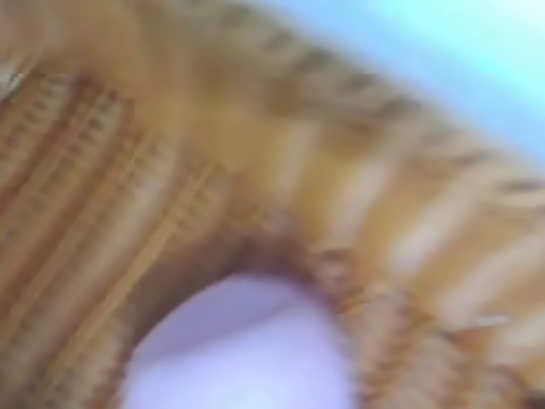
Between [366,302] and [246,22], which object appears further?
[366,302]

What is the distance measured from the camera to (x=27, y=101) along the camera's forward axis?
0.348 m

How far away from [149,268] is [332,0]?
4.94 inches

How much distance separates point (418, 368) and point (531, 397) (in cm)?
3.9

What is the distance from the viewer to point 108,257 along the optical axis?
1.110 ft

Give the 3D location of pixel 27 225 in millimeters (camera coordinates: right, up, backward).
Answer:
(-90, -8, -339)

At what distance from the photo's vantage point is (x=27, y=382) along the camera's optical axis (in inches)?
12.98

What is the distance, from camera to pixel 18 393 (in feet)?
1.080

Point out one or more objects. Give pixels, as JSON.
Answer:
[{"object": "peach", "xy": [235, 390]}]

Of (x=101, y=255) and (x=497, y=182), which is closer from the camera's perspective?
(x=497, y=182)

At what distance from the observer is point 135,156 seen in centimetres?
34.4

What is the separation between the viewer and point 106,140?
0.345 metres

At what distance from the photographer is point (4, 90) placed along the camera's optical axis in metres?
0.347

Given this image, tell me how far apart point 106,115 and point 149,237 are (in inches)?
1.97

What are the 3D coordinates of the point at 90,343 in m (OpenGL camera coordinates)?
(-0.065, -0.049, -0.331)

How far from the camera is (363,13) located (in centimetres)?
35.6

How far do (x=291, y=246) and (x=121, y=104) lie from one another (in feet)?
0.276
